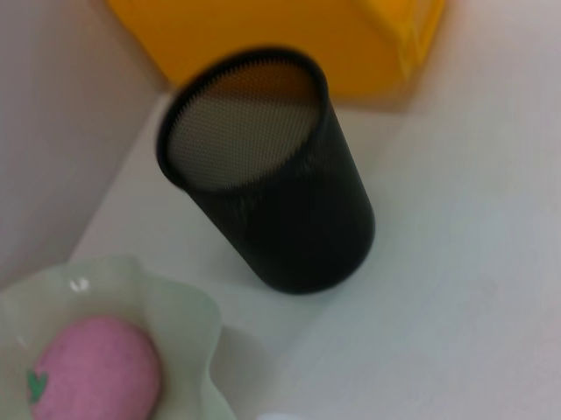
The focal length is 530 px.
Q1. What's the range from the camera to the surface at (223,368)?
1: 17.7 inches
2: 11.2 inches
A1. 2

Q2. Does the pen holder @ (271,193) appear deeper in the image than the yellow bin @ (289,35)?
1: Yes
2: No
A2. 2

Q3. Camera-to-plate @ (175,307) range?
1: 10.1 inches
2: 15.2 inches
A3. 1

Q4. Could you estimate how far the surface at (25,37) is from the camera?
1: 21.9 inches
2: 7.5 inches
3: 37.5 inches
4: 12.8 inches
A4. 4

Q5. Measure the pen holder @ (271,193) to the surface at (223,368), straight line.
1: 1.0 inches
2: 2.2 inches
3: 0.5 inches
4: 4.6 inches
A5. 4

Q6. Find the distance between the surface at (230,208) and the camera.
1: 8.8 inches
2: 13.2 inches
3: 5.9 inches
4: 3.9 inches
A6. 1

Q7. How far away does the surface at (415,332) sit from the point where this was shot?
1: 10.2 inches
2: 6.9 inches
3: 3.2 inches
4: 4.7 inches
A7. 1

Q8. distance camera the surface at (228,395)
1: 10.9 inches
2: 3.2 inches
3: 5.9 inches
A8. 1

